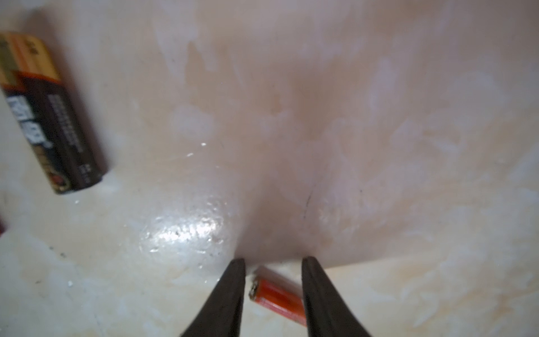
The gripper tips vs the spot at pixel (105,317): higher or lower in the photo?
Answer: The gripper tips are higher in the photo.
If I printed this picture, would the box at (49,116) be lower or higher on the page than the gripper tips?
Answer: The box at (49,116) is higher in the picture.
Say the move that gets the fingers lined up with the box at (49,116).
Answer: I'd say 7.7 cm to the left and 7.3 cm up.
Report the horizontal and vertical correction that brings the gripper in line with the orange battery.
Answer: Move 0.3 cm to the right and 1.3 cm down.
